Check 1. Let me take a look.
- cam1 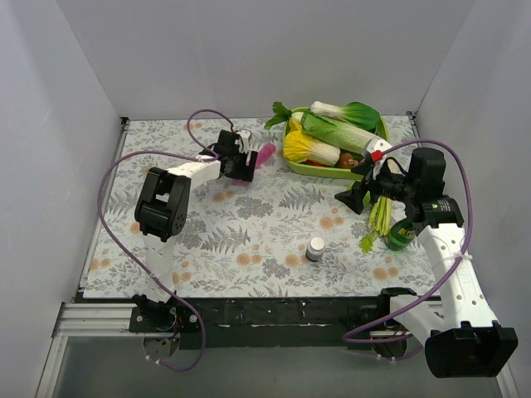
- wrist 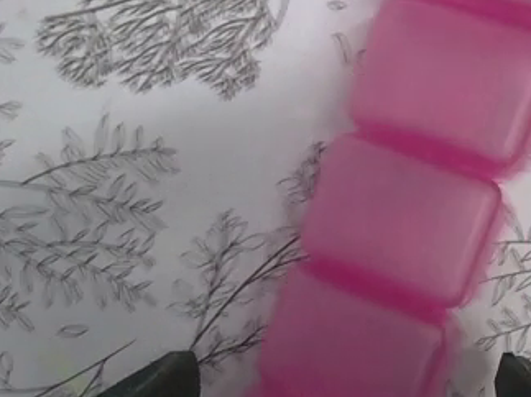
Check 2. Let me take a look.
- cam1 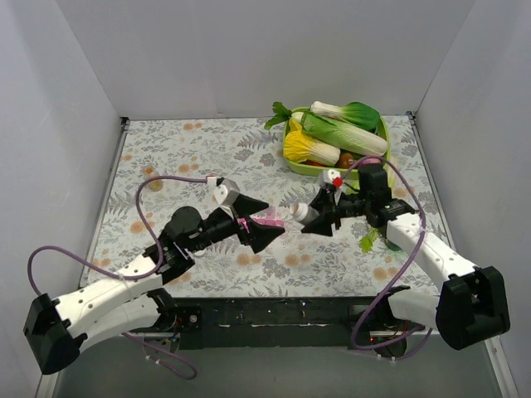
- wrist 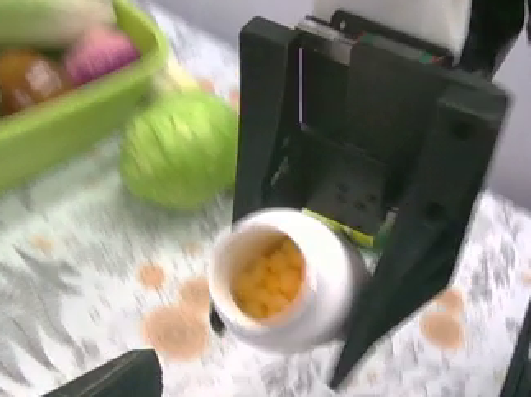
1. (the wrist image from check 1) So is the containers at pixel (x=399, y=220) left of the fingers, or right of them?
Right
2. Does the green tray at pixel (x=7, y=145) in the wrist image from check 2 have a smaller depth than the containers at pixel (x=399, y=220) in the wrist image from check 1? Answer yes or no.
No
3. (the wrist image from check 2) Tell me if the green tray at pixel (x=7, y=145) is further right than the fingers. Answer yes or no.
No
